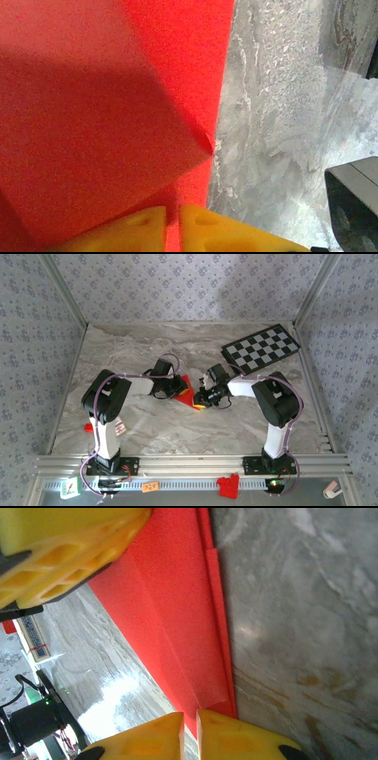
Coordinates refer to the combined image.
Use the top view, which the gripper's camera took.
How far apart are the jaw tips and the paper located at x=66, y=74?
6.0 centimetres
